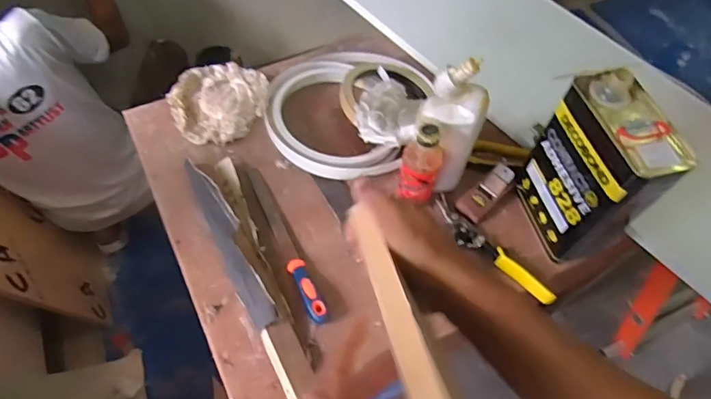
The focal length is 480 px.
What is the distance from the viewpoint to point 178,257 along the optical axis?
727mm

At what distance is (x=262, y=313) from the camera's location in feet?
2.139

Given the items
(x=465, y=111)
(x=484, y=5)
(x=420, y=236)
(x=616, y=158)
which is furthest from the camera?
(x=484, y=5)

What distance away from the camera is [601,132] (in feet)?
1.922

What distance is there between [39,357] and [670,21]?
2.823m

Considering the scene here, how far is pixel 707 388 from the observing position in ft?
4.644

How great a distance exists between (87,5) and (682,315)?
6.238 ft

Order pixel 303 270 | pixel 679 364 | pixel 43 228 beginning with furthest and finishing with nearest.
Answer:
pixel 679 364
pixel 43 228
pixel 303 270

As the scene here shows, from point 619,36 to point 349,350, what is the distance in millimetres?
2446

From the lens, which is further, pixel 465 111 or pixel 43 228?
pixel 43 228

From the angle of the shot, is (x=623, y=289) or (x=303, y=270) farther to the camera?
(x=623, y=289)

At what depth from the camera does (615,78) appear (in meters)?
0.596

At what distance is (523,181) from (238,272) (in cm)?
47.3

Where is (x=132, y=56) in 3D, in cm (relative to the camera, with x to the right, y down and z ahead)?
(-75.5, -48.4, 161.9)

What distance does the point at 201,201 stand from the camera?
28.79 inches

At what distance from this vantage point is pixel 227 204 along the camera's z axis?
729mm

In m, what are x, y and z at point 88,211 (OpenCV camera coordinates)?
(-0.704, 0.032, 1.262)

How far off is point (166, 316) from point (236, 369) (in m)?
0.958

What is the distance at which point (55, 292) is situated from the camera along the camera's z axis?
1209mm

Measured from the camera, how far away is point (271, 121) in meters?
0.812

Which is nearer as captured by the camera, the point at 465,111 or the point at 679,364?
the point at 465,111

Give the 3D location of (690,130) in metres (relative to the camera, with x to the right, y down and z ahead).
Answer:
(0.655, -0.136, 0.935)

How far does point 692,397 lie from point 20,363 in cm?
179.6
